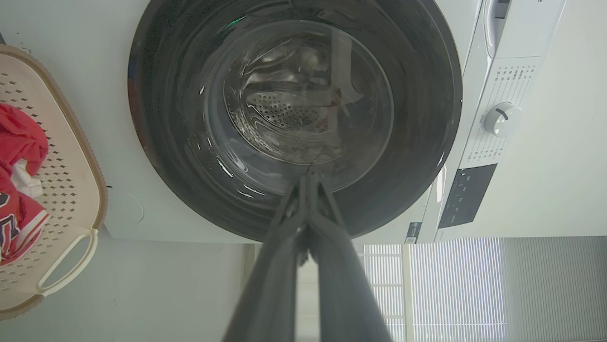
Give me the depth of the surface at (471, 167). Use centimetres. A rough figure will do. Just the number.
48
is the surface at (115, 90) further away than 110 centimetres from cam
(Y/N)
N.
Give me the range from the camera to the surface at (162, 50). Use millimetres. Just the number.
370
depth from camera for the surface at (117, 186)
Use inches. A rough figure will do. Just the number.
22
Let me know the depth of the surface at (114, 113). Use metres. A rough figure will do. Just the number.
0.47
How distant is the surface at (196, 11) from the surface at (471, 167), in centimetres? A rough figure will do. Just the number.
50
